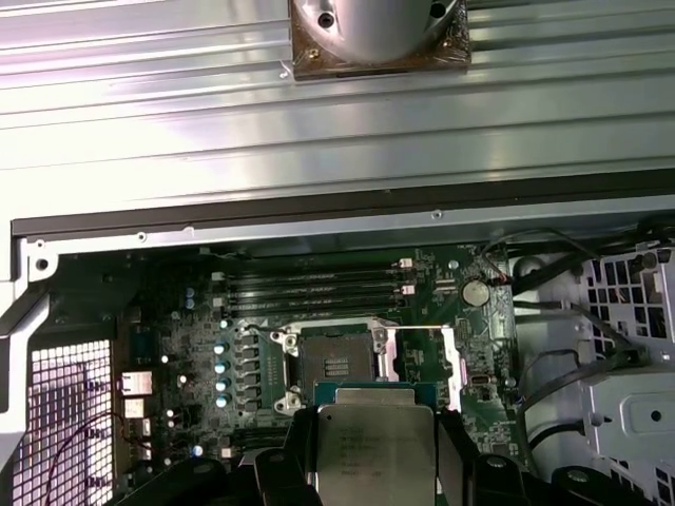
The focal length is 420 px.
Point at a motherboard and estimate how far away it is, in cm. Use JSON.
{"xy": [239, 334], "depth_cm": 33.7}
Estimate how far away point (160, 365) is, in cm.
33.5
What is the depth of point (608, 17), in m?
0.375
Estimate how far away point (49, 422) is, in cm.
24.6
